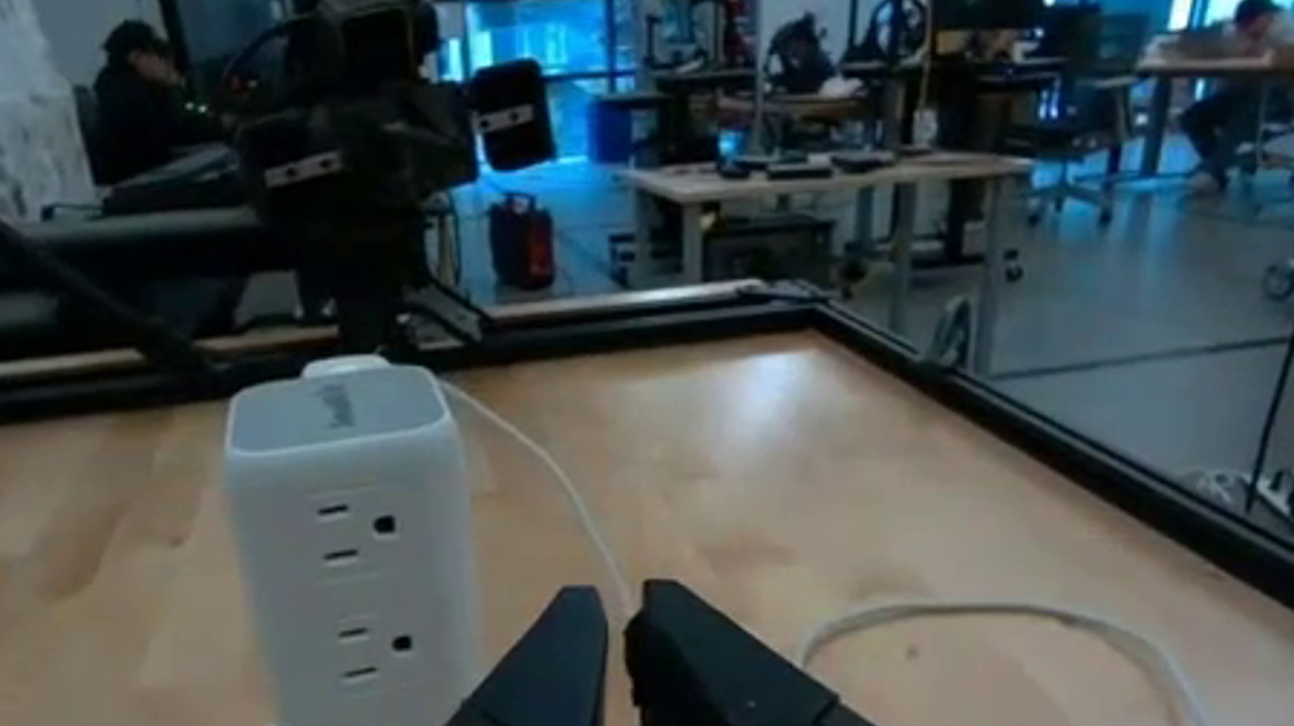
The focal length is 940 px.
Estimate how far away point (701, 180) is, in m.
2.937
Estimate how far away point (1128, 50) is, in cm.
491.8
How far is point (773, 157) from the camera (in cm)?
320.5
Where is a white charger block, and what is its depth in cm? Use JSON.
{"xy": [347, 485], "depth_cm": 23.3}
